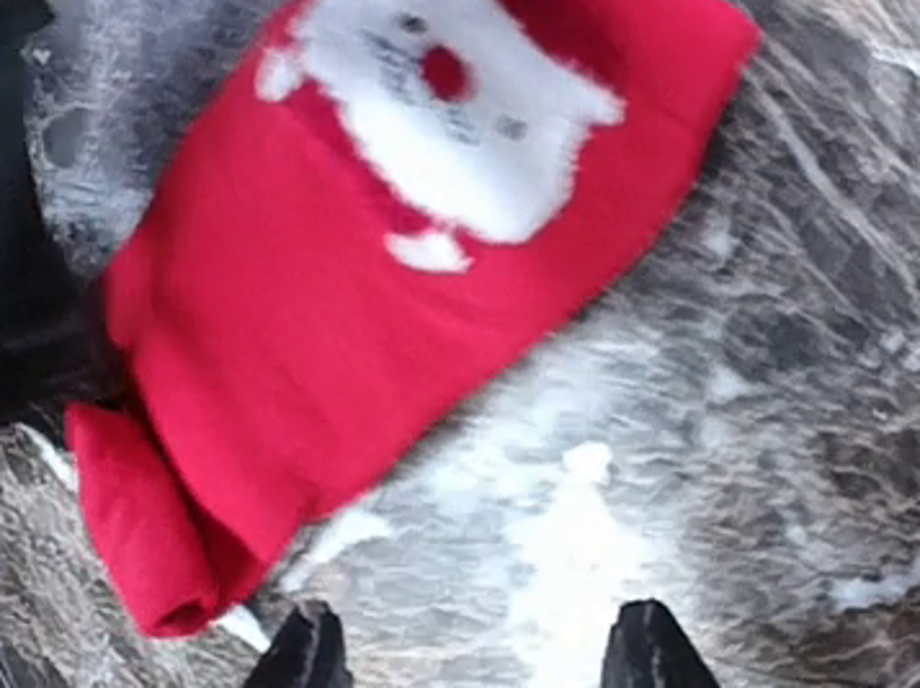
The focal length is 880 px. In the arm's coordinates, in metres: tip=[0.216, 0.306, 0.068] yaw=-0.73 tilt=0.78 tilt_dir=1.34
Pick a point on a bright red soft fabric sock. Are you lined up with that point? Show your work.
Bright red soft fabric sock: at (465, 130)
Going straight down, the gripper lands at: (644, 552)
Error right in the picture ≈ -0.027 m
Error up in the picture ≈ 0.067 m
Picture right, in the arm's axes = (cos(yaw), sin(yaw)) = (cos(-0.73), sin(-0.73)) = (0.745, -0.667)
Picture up, in the arm's axes = (-sin(yaw), cos(yaw)) = (0.667, 0.745)
Move = error right × picture right + error up × picture up = -0.027 × (0.745, -0.667) + 0.067 × (0.667, 0.745) = (0.025, 0.068) m
New position = tip + move = (0.216, 0.306) + (0.025, 0.068) = (0.241, 0.374) m
Length of the move = √(0.025² + 0.068²) = 0.072 m
Lined up (within 0.02 m)? 0.072 ≥ 0.02, so no
